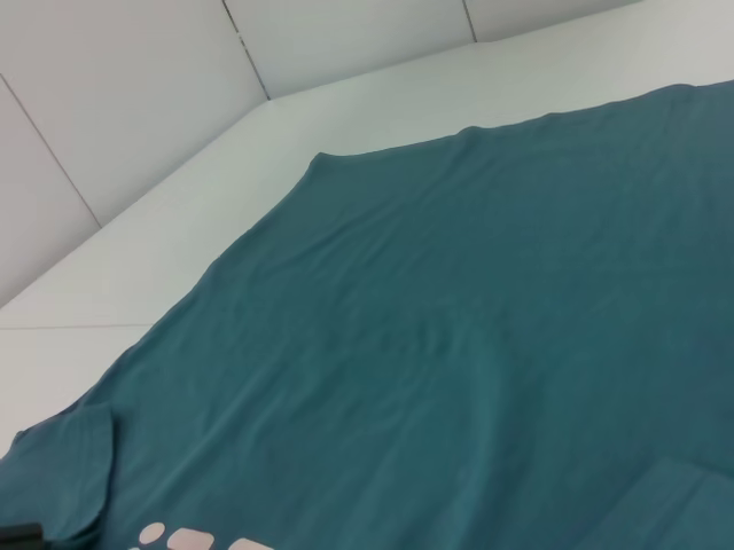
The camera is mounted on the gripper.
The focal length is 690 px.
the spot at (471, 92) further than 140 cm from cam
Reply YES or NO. NO
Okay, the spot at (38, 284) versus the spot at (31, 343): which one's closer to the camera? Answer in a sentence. I'd say the spot at (31, 343).
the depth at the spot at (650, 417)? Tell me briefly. 30.1 cm or so.
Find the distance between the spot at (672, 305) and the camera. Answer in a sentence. Its depth is about 35.9 cm.
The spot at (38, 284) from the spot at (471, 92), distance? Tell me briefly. Roughly 55.0 cm.
